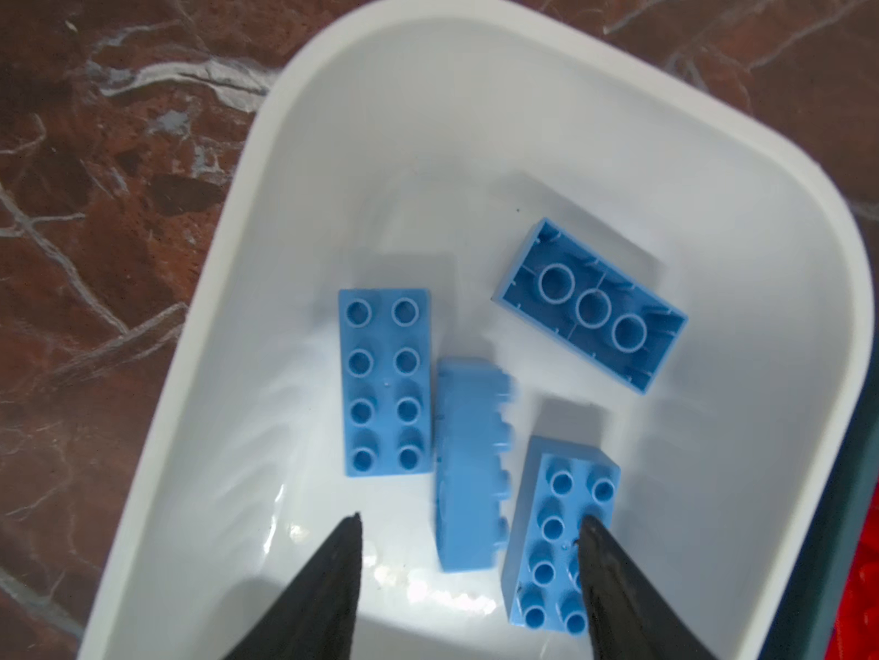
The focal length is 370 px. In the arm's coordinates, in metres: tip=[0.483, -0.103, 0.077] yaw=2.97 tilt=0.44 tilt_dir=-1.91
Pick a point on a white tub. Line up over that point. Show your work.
White tub: pixel (447, 122)
Spot straight below the gripper: (457, 476)
Gap right in the image ≈ -0.004 m
Gap up in the image ≈ 0.114 m
Image right, in the arm's axes = (cos(yaw), sin(yaw)) = (cos(2.97), sin(2.97)) = (-0.985, 0.171)
Image up, in the arm's axes = (-sin(yaw), cos(yaw)) = (-0.171, -0.985)
Move = gap right × image right + gap up × image up = -0.004 × (-0.985, 0.171) + 0.114 × (-0.171, -0.985) = (-0.016, -0.113) m
New position = tip + move = (0.483, -0.103) + (-0.016, -0.113) = (0.467, -0.216) m
Distance to move = √((-0.016)² + (-0.113)²) = 0.114 m
Lined up to begin with (within 0.02 m)? 0.114 ≥ 0.02, so no
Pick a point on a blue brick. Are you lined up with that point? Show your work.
Blue brick: pixel (561, 287)
Spot straight below the gripper: (457, 476)
Gap right in the image ≈ 0.038 m
Gap up in the image ≈ 0.063 m
Image right, in the arm's axes = (cos(yaw), sin(yaw)) = (cos(2.97), sin(2.97)) = (-0.985, 0.171)
Image up, in the arm's axes = (-sin(yaw), cos(yaw)) = (-0.171, -0.985)
Move = gap right × image right + gap up × image up = 0.038 × (-0.985, 0.171) + 0.063 × (-0.171, -0.985) = (-0.048, -0.056) m
New position = tip + move = (0.483, -0.103) + (-0.048, -0.056) = (0.435, -0.159) m
Distance to move = √((-0.048)² + (-0.056)²) = 0.074 m
Lined up (within 0.02 m)? 0.074 ≥ 0.02, so no
